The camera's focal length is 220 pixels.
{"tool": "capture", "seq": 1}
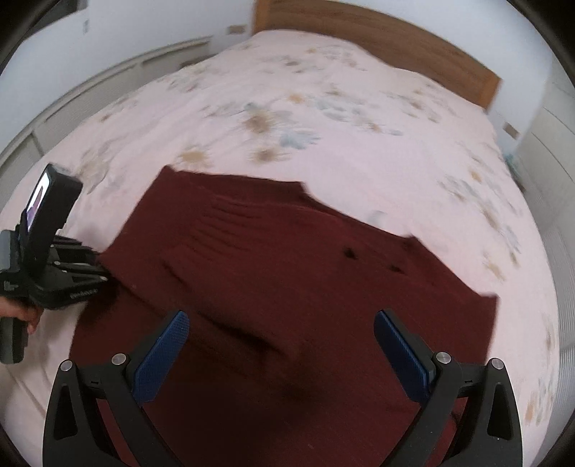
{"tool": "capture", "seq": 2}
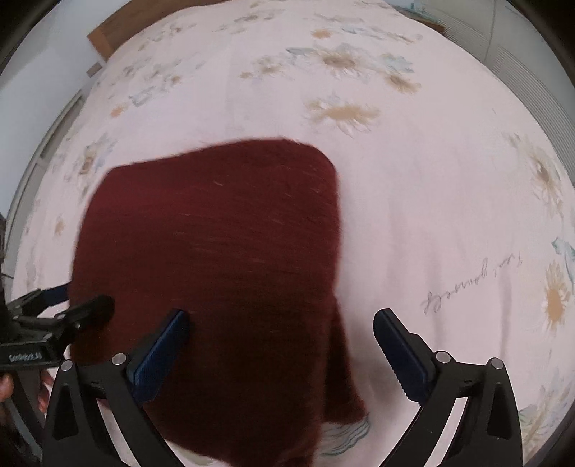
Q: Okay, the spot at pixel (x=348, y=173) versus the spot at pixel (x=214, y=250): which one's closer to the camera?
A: spot at pixel (x=214, y=250)
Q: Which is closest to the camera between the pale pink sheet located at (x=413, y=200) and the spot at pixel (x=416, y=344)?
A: spot at pixel (x=416, y=344)
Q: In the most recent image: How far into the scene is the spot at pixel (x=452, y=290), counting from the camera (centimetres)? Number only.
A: 13.8
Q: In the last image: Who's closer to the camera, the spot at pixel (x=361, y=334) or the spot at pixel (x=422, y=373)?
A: spot at pixel (x=422, y=373)
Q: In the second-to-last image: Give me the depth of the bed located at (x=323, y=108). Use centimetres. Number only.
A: 47.8
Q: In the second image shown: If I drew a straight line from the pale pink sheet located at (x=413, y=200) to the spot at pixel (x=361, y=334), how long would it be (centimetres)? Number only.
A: 11.9
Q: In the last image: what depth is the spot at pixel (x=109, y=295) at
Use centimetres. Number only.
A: 12.6
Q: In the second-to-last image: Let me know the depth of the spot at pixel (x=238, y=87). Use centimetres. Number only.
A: 52.0
